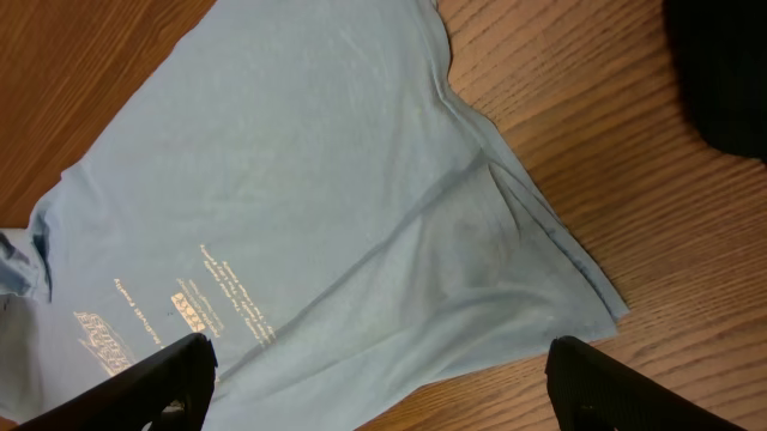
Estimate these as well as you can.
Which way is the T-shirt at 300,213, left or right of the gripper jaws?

left

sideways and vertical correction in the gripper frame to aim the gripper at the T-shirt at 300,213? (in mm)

62 to the left and 52 down

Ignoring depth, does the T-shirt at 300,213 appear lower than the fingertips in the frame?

no

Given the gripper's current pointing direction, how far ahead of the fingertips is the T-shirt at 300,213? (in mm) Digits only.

197

